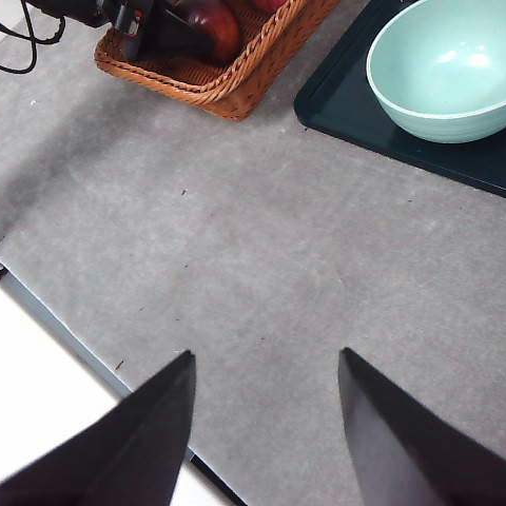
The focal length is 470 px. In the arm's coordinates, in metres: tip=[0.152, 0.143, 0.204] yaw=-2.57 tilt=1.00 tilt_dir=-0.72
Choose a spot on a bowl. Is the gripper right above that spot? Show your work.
Bowl: at (456, 67)
Where the gripper would land: (393, 468)
Offset right in the picture ~ 0.090 m
Offset up in the picture ~ 0.276 m
Picture right, in the arm's axes = (cos(yaw), sin(yaw)) = (cos(-2.57), sin(-2.57)) = (-0.841, -0.541)
Picture up, in the arm's axes = (-sin(yaw), cos(yaw)) = (0.541, -0.841)
Move = offset right * picture right + offset up * picture up = 0.090 * (-0.841, -0.541) + 0.276 * (0.541, -0.841) = (0.074, -0.281) m
Goal = tip + move = (0.152, 0.143) + (0.074, -0.281) = (0.226, -0.138) m
Distance to move = sqrt(0.074**2 + (-0.281)**2) = 0.291 m
Lined up (within 0.02 m)? 0.291 >= 0.02, so no
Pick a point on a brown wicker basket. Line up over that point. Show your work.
Brown wicker basket: at (231, 90)
Where the gripper would land: (393, 468)
Offset right in the picture ~ -0.077 m
Offset up in the picture ~ 0.272 m
Picture right, in the arm's axes = (cos(yaw), sin(yaw)) = (cos(-2.57), sin(-2.57)) = (-0.841, -0.541)
Picture up, in the arm's axes = (-sin(yaw), cos(yaw)) = (0.541, -0.841)
Move = offset right * picture right + offset up * picture up = -0.077 * (-0.841, -0.541) + 0.272 * (0.541, -0.841) = (0.212, -0.187) m
Goal = tip + move = (0.152, 0.143) + (0.212, -0.187) = (0.364, -0.044) m
Distance to move = sqrt(0.212**2 + (-0.187)**2) = 0.283 m
Lined up before moving (within 0.02 m)? 0.283 >= 0.02, so no
